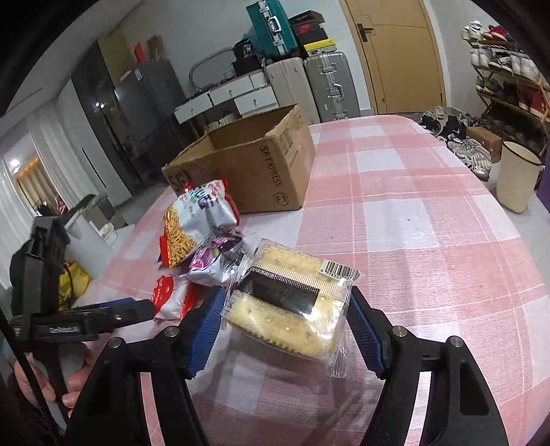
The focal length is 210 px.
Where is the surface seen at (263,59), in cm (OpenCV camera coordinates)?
(-17.7, -150.0, 129.1)

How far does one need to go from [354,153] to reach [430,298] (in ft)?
0.89

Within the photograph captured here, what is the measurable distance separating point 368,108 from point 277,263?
2389 millimetres

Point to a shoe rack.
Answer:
(508, 79)

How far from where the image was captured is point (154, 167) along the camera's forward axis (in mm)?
2207

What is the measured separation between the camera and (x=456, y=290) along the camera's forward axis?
0.401 ft

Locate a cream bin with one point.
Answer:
(517, 175)

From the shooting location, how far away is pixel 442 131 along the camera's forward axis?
107.3 cm

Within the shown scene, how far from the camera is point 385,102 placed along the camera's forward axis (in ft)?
5.65

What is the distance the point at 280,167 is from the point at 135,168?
297.7 centimetres

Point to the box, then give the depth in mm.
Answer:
[251, 164], 225 mm

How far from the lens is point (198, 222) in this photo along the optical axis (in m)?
0.18

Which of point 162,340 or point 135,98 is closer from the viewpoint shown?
point 162,340

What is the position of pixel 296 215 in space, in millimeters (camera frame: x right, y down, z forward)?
(15, -27, 253)

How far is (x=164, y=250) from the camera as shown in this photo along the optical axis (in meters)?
0.18

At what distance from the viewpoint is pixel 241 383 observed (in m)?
0.13

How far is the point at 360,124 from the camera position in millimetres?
436

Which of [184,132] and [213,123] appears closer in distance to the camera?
[213,123]

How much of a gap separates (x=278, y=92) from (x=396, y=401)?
187.9cm

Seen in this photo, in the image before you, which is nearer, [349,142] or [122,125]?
[349,142]
